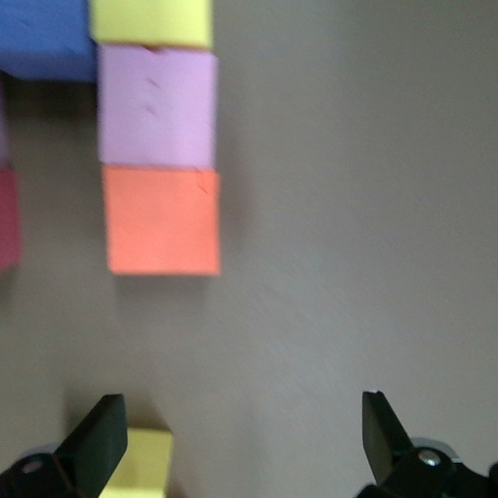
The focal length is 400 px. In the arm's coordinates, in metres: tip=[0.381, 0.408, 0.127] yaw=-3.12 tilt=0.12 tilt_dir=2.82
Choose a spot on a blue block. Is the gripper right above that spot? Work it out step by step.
Blue block: pixel (32, 38)
Going straight down, the gripper lands at: (233, 302)
Gap right in the image ≈ -0.101 m
Gap up in the image ≈ 0.160 m
Image right, in the arm's axes = (cos(yaw), sin(yaw)) = (cos(-3.12), sin(-3.12)) = (-1.000, -0.022)
Image up, in the arm's axes = (-sin(yaw), cos(yaw)) = (0.022, -1.000)
Move = gap right × image right + gap up × image up = -0.101 × (-1.000, -0.022) + 0.160 × (0.022, -1.000) = (0.105, -0.158) m
New position = tip + move = (0.381, 0.408) + (0.105, -0.158) = (0.486, 0.250) m
Length of the move = √(0.105² + (-0.158)²) = 0.190 m
Lined up (within 0.02 m)? 0.190 ≥ 0.02, so no
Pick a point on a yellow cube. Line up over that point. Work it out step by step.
Yellow cube: pixel (157, 23)
Going straight down, the gripper lands at: (233, 302)
Gap right in the image ≈ -0.038 m
Gap up in the image ≈ 0.169 m
Image right, in the arm's axes = (cos(yaw), sin(yaw)) = (cos(-3.12), sin(-3.12)) = (-1.000, -0.022)
Image up, in the arm's axes = (-sin(yaw), cos(yaw)) = (0.022, -1.000)
Move = gap right × image right + gap up × image up = -0.038 × (-1.000, -0.022) + 0.169 × (0.022, -1.000) = (0.042, -0.168) m
New position = tip + move = (0.381, 0.408) + (0.042, -0.168) = (0.423, 0.240) m
Length of the move = √(0.042² + (-0.168)²) = 0.173 m
Lined up already (within 0.02 m)? 0.173 ≥ 0.02, so no
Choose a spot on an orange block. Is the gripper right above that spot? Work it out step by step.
Orange block: pixel (161, 212)
Going straight down, the gripper lands at: (233, 302)
Gap right in the image ≈ -0.040 m
Gap up in the image ≈ 0.071 m
Image right, in the arm's axes = (cos(yaw), sin(yaw)) = (cos(-3.12), sin(-3.12)) = (-1.000, -0.022)
Image up, in the arm's axes = (-sin(yaw), cos(yaw)) = (0.022, -1.000)
Move = gap right × image right + gap up × image up = -0.040 × (-1.000, -0.022) + 0.071 × (0.022, -1.000) = (0.042, -0.070) m
New position = tip + move = (0.381, 0.408) + (0.042, -0.070) = (0.423, 0.338) m
Length of the move = √(0.042² + (-0.070)²) = 0.082 m
Lined up (within 0.02 m)? 0.082 ≥ 0.02, so no
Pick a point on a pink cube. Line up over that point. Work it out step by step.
Pink cube: pixel (157, 114)
Going straight down, the gripper lands at: (233, 302)
Gap right in the image ≈ -0.040 m
Gap up in the image ≈ 0.124 m
Image right, in the arm's axes = (cos(yaw), sin(yaw)) = (cos(-3.12), sin(-3.12)) = (-1.000, -0.022)
Image up, in the arm's axes = (-sin(yaw), cos(yaw)) = (0.022, -1.000)
Move = gap right × image right + gap up × image up = -0.040 × (-1.000, -0.022) + 0.124 × (0.022, -1.000) = (0.043, -0.123) m
New position = tip + move = (0.381, 0.408) + (0.043, -0.123) = (0.424, 0.285) m
Length of the move = √(0.043² + (-0.123)²) = 0.130 m
Lined up already (within 0.02 m)? 0.130 ≥ 0.02, so no
